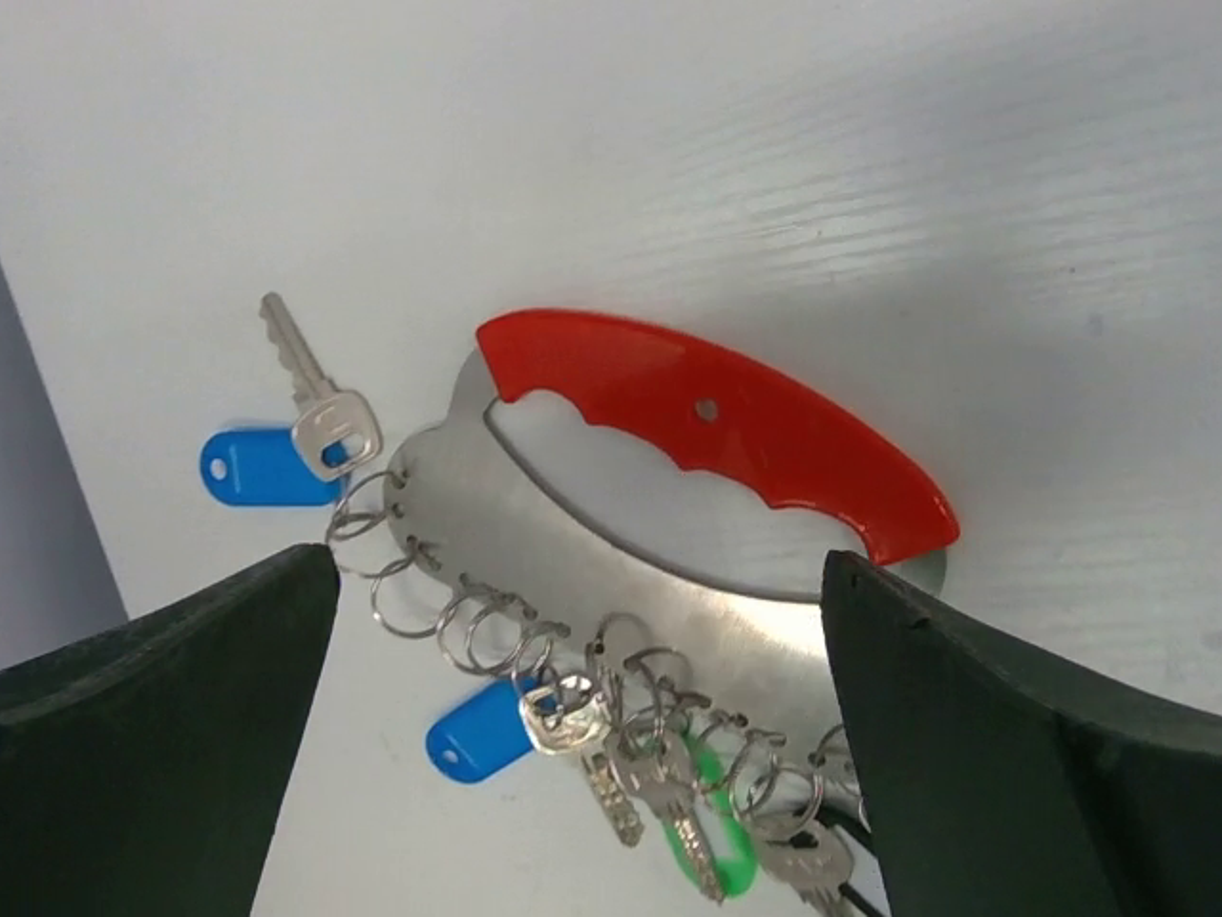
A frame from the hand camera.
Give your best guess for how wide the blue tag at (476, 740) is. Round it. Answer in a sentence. From the image, the width of the blue tag at (476, 740) is estimated at 2 cm.
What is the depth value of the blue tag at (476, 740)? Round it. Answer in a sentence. In this image, the depth of the blue tag at (476, 740) is roughly 24 cm.
